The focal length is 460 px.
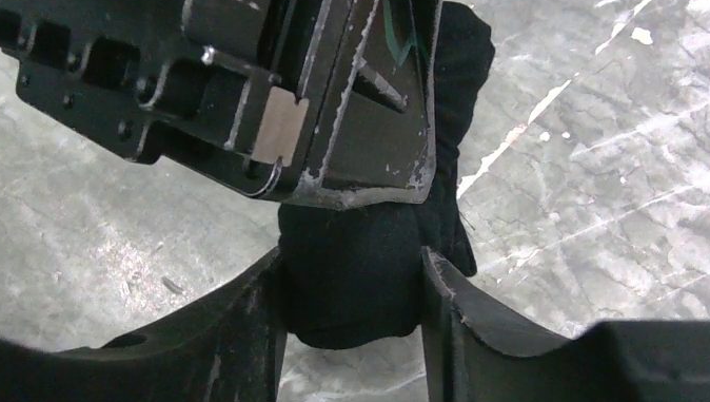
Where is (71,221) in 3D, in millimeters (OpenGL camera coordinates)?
(-101, -7, -167)

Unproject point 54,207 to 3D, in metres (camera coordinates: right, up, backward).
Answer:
(-0.107, -0.002, -0.167)

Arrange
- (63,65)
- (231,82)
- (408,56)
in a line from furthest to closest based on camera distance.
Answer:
(408,56) → (63,65) → (231,82)

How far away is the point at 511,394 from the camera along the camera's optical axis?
5.1 centimetres

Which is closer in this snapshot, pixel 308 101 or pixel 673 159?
pixel 308 101

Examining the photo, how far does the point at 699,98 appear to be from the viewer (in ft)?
0.589

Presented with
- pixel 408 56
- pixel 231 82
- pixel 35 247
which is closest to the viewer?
pixel 231 82

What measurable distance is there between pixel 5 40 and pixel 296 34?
0.062 m

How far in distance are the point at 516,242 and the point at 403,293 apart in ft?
0.210

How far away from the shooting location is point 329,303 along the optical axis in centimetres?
12.6

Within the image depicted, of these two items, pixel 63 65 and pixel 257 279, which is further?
pixel 257 279

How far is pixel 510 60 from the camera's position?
0.177m

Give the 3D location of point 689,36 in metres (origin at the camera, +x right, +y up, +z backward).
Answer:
(0.139, 0.068, -0.181)

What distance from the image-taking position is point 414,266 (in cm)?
13.0

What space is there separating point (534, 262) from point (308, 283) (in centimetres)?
9.4

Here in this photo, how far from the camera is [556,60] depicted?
0.584ft

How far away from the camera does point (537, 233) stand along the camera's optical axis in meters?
0.173

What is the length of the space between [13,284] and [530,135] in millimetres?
196

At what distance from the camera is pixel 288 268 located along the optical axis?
128mm

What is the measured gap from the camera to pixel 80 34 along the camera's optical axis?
0.216 feet

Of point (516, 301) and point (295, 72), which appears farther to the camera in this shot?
point (516, 301)

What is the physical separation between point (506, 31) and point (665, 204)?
94 millimetres
